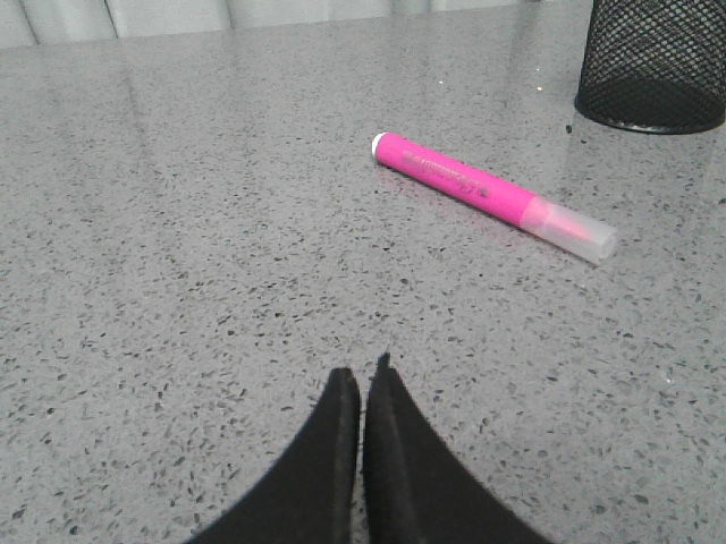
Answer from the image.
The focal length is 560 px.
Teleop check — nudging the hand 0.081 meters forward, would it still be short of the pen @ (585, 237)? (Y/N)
Y
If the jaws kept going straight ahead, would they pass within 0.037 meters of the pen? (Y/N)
N
